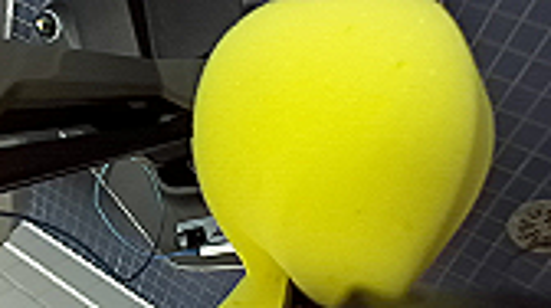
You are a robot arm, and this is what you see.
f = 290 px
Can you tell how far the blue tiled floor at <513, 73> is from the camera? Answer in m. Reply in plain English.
The depth of the blue tiled floor at <513, 73> is 0.564 m.
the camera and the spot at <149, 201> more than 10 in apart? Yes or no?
Yes.
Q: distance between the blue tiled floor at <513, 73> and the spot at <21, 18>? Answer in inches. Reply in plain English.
The direct distance between the blue tiled floor at <513, 73> and the spot at <21, 18> works out to 50.5 in.
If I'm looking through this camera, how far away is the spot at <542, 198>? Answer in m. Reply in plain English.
Relative to the camera, the spot at <542, 198> sits at a depth of 0.595 m.
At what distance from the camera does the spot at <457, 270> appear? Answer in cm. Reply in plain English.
In this image, the depth of the spot at <457, 270> is roughly 67.4 cm.
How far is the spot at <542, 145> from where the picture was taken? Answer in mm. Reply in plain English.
The distance from the camera to the spot at <542, 145> is 575 mm.
